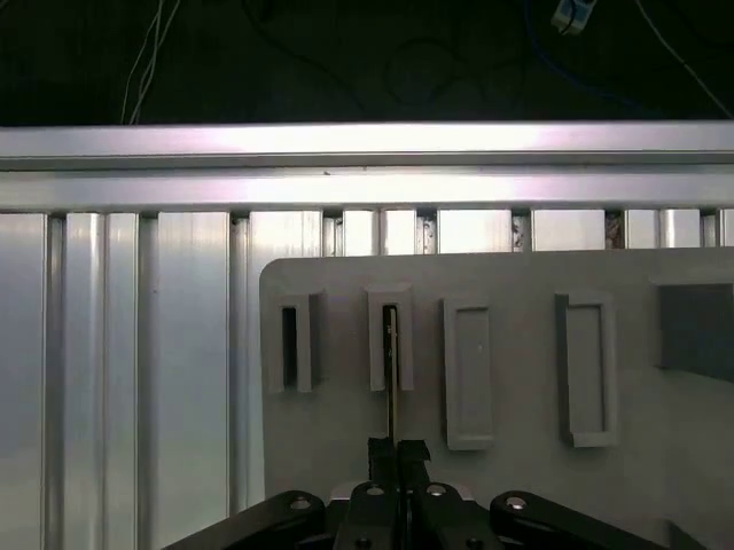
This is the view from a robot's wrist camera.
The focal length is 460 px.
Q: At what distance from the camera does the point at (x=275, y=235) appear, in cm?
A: 19.3
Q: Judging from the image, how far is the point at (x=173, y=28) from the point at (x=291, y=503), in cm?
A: 122.0
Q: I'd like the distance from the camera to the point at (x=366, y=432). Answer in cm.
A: 18.3
